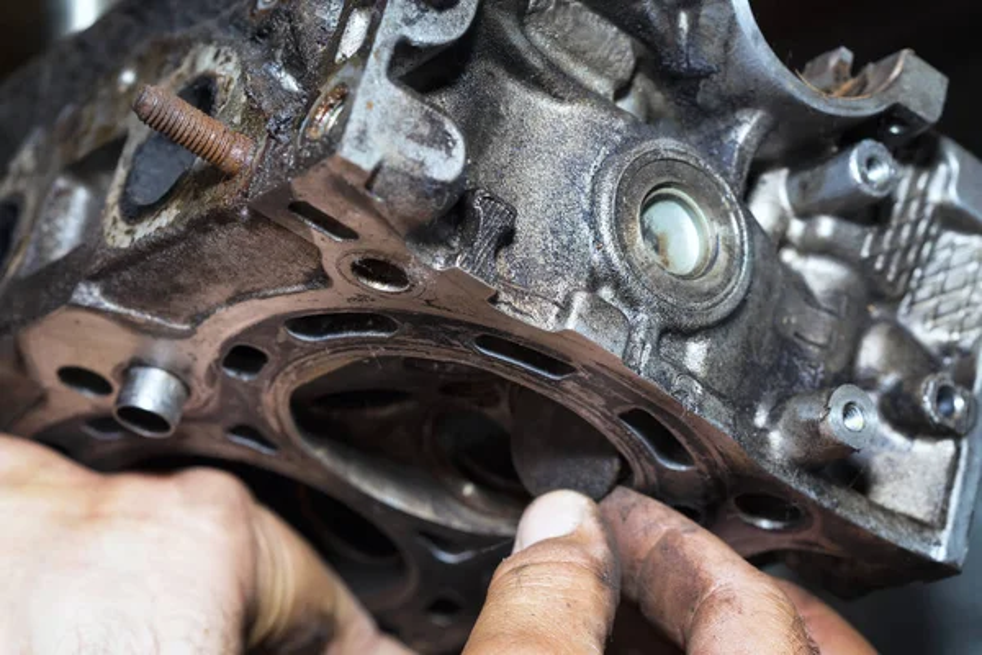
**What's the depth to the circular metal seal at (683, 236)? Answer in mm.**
about 341 mm

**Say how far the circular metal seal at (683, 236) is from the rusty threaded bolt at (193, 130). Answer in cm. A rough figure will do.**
about 10 cm

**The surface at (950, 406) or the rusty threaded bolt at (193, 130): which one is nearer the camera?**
the rusty threaded bolt at (193, 130)

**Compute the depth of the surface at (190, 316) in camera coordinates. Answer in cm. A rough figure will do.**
about 36 cm

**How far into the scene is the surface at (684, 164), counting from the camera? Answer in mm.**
about 342 mm

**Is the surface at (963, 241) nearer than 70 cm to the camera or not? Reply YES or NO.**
YES

